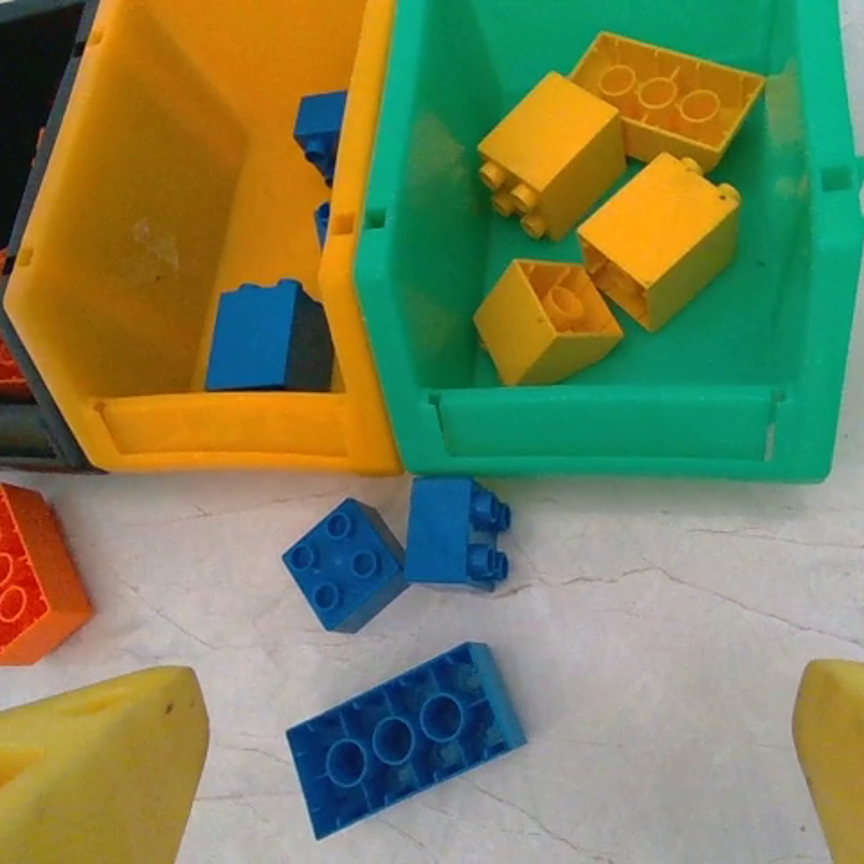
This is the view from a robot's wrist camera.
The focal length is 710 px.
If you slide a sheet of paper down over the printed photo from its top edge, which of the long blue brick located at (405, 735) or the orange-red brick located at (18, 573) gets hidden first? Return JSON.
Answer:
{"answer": "the orange-red brick"}
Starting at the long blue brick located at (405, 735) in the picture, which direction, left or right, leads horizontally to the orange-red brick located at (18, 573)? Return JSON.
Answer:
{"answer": "left"}
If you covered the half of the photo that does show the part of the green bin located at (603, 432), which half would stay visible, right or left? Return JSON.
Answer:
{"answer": "left"}
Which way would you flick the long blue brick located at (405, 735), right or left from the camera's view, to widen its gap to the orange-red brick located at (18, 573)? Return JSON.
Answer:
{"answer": "right"}
